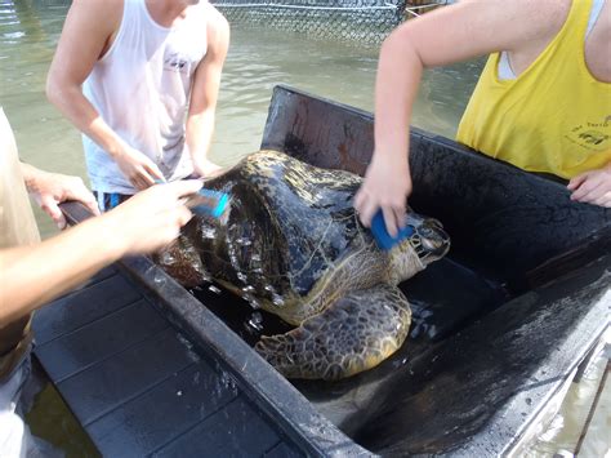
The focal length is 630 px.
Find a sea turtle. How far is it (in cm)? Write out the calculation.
Pixel: (307, 265)
Endpoints: (206, 185), (405, 332)
Apparent size = √((405 − 206)² + (332 − 185)²) = 247 px
True size ≈ 52.0 cm
Depth = focal length × true size / apparent size = 630 × 52.0 / 247 = 132.6 cm
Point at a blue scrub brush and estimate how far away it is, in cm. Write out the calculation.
Pixel: (384, 234)
Endpoints: (371, 226), (402, 239)
Apparent size = √((402 − 371)² + (239 − 226)²) = 34 px
True size ≈ 7.0 cm
Depth = focal length × true size / apparent size = 630 × 7.0 / 34 = 129.7 cm
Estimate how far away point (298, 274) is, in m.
1.30
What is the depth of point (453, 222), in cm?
147.5
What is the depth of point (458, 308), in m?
1.35
